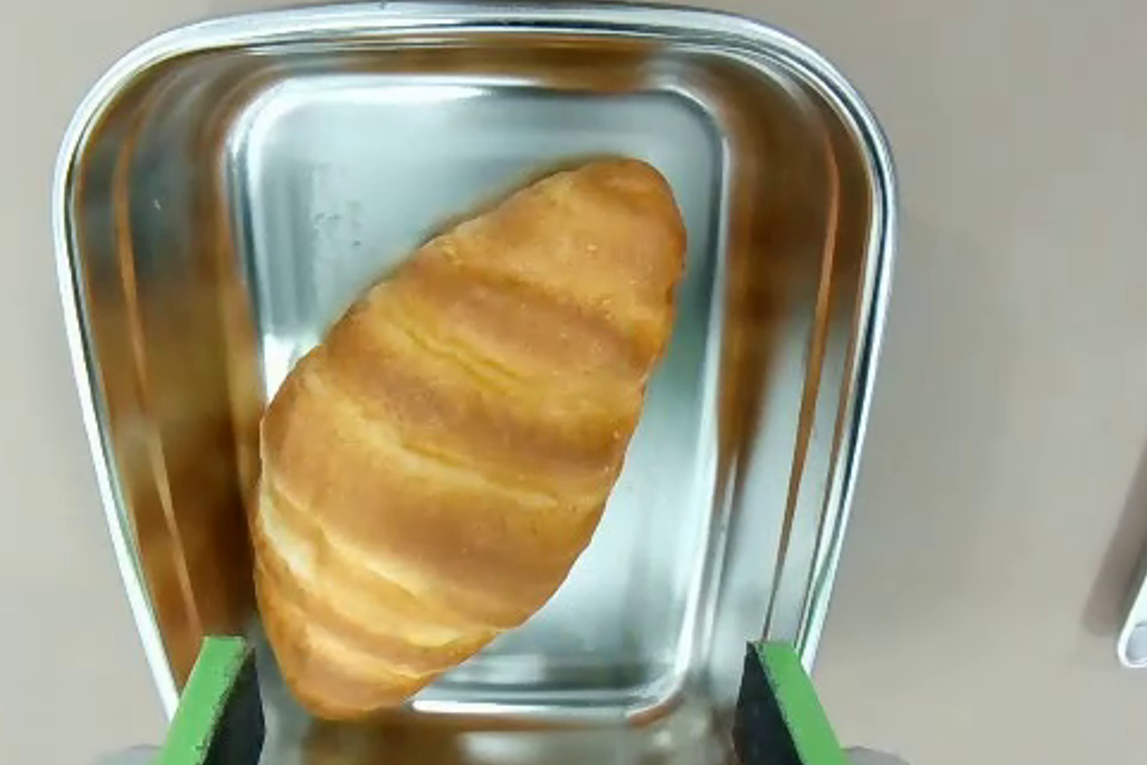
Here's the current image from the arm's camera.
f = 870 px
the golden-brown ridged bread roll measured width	58 millimetres
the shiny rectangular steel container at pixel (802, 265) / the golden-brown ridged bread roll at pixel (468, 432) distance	62 millimetres
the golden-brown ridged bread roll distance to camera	138 millimetres
